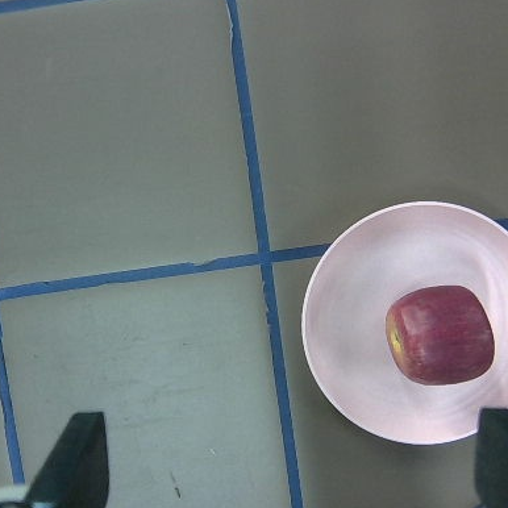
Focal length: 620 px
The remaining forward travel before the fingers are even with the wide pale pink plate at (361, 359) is 34.6 cm.
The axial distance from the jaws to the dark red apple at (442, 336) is 28.0 cm.
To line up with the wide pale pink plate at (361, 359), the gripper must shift right.
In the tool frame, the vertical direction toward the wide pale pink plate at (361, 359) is down.
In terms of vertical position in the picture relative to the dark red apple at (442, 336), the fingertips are further down.
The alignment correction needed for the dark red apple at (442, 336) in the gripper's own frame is 12.3 cm right and 6.2 cm down.
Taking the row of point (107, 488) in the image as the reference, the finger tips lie above it.
